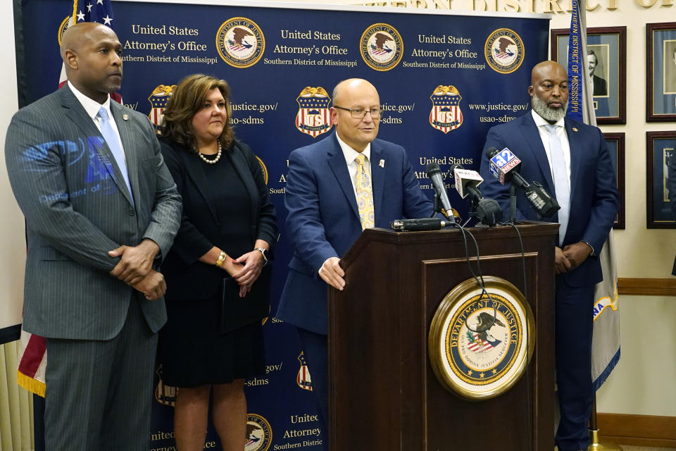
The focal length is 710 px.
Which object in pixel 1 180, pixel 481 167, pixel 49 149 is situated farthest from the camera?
pixel 481 167

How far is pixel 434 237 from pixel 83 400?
4.61 feet

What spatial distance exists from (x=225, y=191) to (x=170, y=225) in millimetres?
447

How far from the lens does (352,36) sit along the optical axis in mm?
3711

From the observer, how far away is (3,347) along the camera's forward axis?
12.0 feet

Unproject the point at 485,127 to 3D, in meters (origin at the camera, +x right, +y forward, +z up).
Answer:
(0.82, 3.93, 0.55)

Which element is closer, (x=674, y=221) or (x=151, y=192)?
(x=151, y=192)

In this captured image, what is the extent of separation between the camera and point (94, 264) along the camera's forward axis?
2463mm

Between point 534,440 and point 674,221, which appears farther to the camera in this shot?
point 674,221

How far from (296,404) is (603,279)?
5.75ft

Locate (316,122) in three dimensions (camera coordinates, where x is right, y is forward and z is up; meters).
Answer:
(-0.11, 3.67, 0.53)

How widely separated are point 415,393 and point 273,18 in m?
2.22

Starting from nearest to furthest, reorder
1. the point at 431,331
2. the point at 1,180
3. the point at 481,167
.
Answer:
the point at 431,331
the point at 1,180
the point at 481,167

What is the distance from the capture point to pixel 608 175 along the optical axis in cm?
358

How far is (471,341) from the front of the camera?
207 centimetres

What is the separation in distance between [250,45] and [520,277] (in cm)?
200

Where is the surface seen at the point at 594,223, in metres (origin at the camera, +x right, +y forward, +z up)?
(1.27, 3.49, 0.01)

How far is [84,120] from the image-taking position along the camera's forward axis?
258 centimetres

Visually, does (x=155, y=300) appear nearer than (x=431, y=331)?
No

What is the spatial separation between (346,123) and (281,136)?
0.89m

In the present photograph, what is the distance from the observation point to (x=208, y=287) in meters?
3.08

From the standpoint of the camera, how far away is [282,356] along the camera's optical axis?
367cm

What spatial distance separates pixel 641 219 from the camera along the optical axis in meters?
4.12
